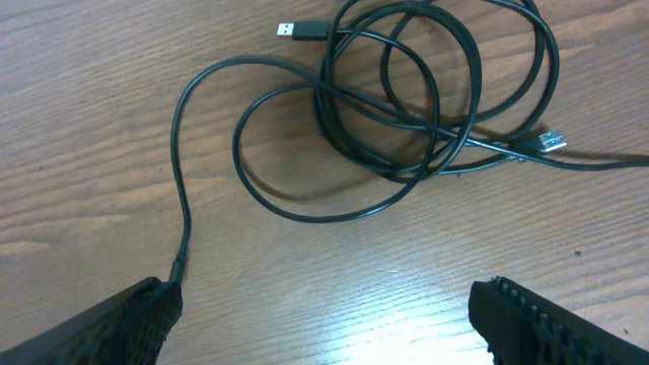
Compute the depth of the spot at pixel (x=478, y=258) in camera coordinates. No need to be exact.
The depth is 23 cm.
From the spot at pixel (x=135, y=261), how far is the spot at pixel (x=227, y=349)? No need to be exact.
The distance is about 10 cm.
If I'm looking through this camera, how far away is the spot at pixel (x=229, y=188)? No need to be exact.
26 cm.
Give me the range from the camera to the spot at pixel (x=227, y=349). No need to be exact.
25 cm from the camera.
